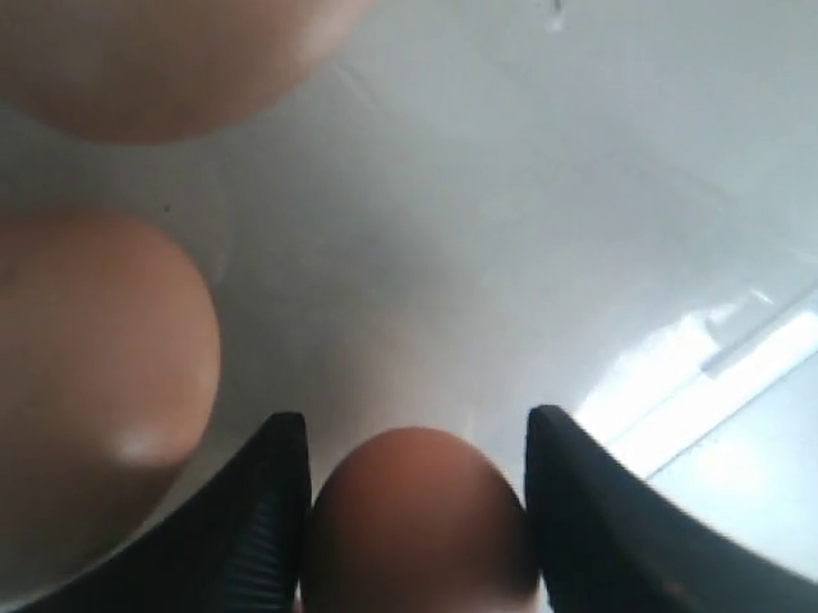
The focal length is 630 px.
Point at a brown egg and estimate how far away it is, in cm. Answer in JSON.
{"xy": [418, 529], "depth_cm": 9.8}
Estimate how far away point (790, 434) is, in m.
0.175
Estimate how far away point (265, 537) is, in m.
0.089
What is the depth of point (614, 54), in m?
0.109
